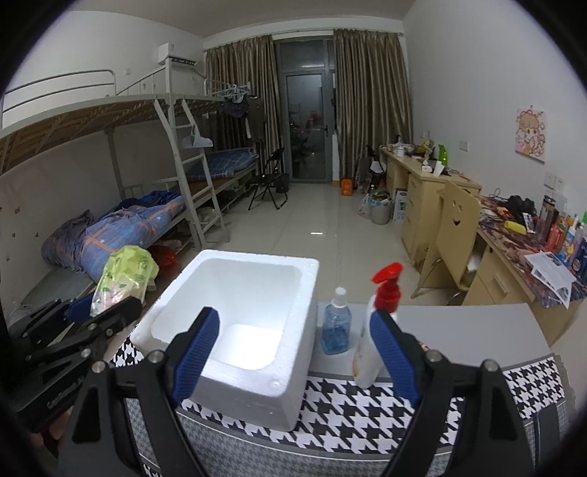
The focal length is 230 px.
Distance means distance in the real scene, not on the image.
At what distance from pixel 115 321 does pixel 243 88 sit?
12.128 feet

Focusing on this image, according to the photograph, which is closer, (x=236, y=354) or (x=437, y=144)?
(x=236, y=354)

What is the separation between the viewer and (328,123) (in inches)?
127.65

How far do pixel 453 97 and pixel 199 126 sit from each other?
3.64 m

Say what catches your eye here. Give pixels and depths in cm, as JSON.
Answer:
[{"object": "pack", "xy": [121, 283], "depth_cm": 13.6}, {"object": "small blue bottle", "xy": [335, 330], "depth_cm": 30.7}, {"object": "box", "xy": [234, 257], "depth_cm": 29.8}, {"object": "houndstooth cloth", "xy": [367, 407], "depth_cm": 24.9}, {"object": "red pump", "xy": [387, 297], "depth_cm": 21.2}]

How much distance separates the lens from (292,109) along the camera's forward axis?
10.578 feet

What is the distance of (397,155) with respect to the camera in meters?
2.19

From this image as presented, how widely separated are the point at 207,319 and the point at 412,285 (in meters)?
1.73

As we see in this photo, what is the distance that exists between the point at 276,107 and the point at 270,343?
3664mm

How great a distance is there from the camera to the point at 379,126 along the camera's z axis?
2.95m

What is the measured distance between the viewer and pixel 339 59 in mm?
2468

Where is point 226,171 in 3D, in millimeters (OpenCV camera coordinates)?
(-916, -1063, 2818)

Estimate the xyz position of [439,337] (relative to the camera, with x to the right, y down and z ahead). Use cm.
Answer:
(26.8, 16.0, 32.8)

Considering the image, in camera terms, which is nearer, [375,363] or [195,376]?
[195,376]

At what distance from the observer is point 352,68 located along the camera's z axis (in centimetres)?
252.0

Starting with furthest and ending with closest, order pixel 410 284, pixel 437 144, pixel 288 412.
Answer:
1. pixel 437 144
2. pixel 410 284
3. pixel 288 412

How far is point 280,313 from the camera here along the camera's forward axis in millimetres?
323

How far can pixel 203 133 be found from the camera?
3244 millimetres
